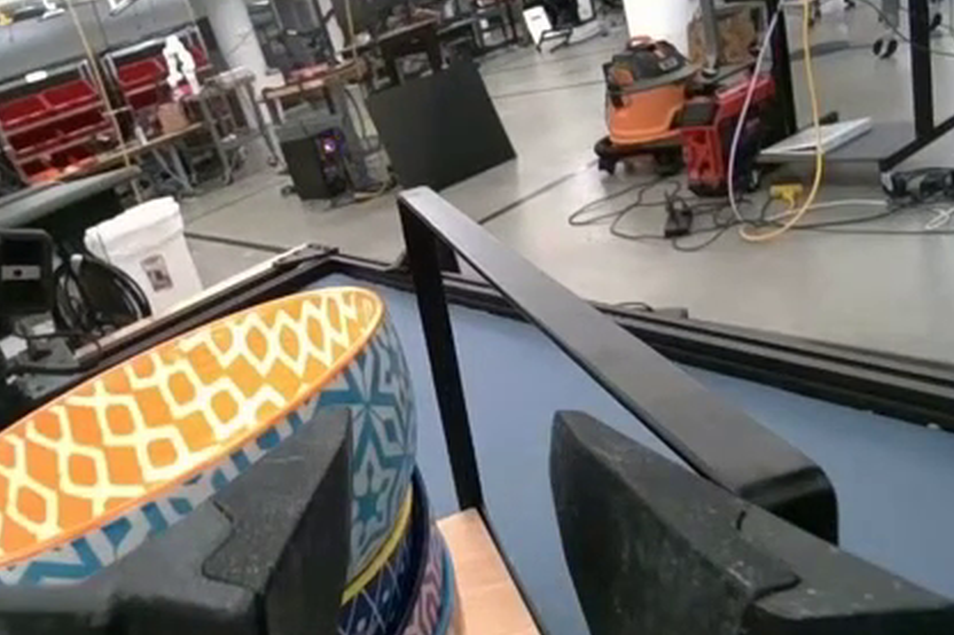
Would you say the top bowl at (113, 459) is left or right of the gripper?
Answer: Left!
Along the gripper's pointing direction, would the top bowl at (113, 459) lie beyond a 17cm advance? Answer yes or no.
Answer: No
